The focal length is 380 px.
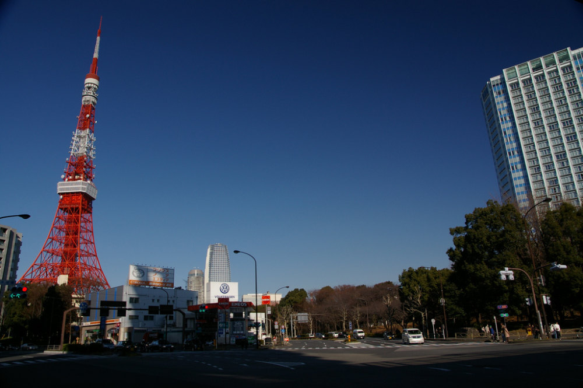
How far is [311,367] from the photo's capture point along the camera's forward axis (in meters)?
18.3

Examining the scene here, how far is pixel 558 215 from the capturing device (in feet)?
137

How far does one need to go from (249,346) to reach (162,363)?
31084 mm

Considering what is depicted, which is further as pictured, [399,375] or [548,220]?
[548,220]

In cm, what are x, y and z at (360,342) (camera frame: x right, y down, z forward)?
(868, 1868, 4712)

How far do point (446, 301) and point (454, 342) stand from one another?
46.6ft

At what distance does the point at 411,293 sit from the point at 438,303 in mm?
6118

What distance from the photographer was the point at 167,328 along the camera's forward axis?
7112 cm

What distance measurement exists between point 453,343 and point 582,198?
1066 inches

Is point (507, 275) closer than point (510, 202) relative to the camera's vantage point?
Yes

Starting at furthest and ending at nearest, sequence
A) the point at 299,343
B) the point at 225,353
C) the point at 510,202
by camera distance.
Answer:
the point at 299,343 → the point at 510,202 → the point at 225,353

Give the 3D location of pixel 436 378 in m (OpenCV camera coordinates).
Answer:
(4.68, 5.94, 12.06)

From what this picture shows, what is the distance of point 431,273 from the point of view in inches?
2464

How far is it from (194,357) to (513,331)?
38437 mm

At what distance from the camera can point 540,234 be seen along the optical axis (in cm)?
4641

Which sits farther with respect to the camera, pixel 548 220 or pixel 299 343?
pixel 299 343

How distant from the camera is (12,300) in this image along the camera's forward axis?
67.6 m

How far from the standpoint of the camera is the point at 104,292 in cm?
7719

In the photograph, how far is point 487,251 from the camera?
4444 cm

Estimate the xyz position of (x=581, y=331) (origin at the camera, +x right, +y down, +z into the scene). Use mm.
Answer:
(25104, 11858, 32469)

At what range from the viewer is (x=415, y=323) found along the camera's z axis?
244 feet

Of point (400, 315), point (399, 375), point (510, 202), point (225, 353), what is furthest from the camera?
point (400, 315)

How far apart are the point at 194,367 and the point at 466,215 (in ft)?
127
